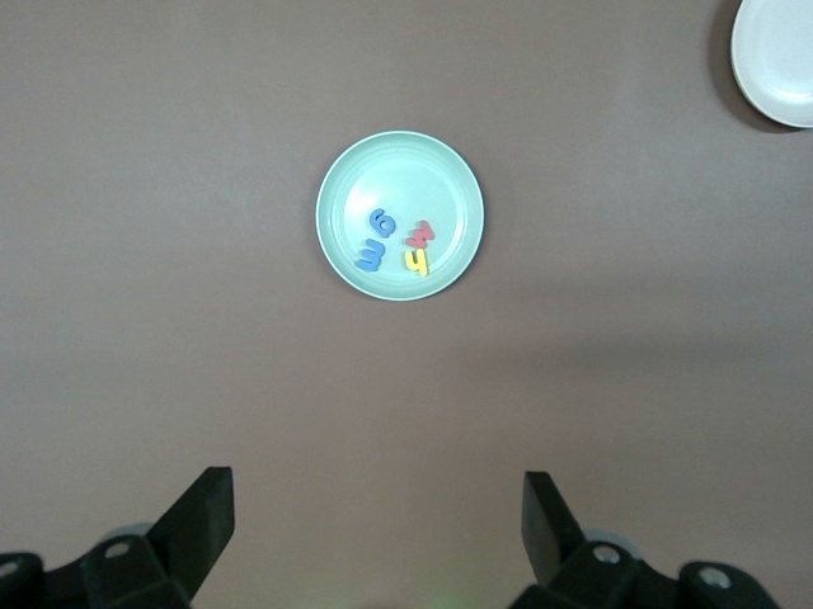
Give your best guess for how wide the round mint-green plate @ [445, 171] is.
=> 20.0 centimeters
what is distance of the round mint-green plate @ [445, 171] to the camera
=> 58.7 centimeters
